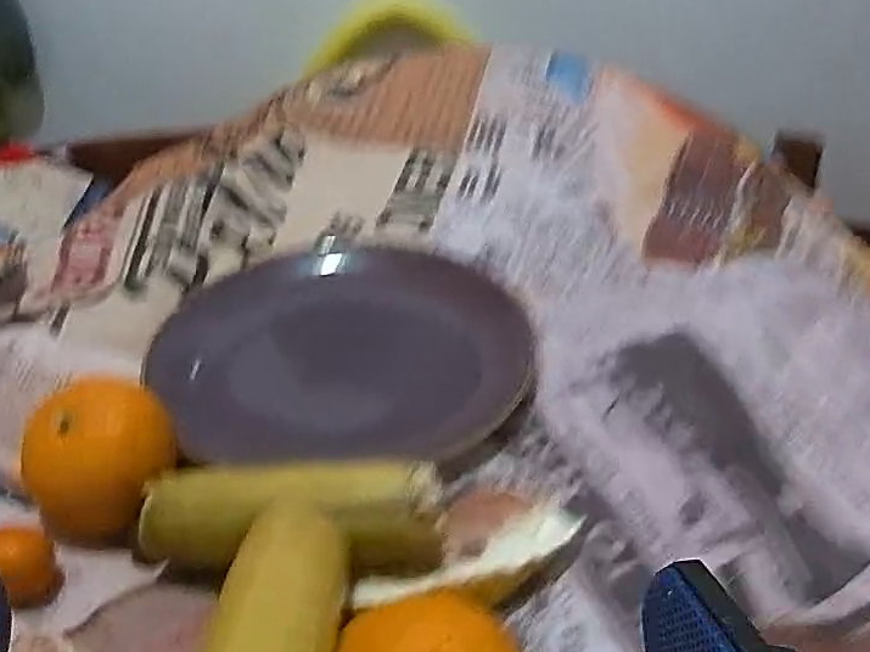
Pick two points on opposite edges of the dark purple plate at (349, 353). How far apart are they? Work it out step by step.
Physical size ≈ 19.4 cm
Edges: (146, 356), (535, 351)
Size in the image = √((535 - 146)² + (356 - 351)²) = 389 px
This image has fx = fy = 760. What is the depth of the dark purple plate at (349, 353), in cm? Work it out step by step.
Depth = focal length · physical size / size in the image = 760 · 19.4 / 389 = 37.9 cm
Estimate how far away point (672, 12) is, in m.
1.317
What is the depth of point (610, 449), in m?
0.311
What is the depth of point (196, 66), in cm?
161.1
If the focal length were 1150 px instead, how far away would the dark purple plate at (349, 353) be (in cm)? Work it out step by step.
Depth = focal length · physical size / size in the image = 1150 · 19.4 / 389 = 57.4 cm
